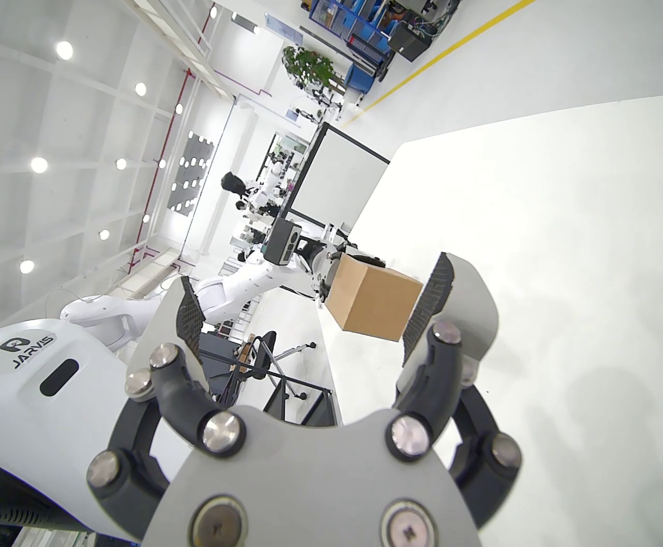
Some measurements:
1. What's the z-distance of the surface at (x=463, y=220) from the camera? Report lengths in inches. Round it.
15 inches
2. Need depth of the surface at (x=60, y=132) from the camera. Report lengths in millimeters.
3035 millimeters
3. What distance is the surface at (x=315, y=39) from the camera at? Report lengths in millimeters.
3640 millimeters
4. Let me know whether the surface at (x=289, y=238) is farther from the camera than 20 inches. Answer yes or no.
No
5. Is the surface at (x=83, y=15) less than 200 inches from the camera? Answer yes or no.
Yes
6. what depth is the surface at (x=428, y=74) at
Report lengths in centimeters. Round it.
237 centimeters
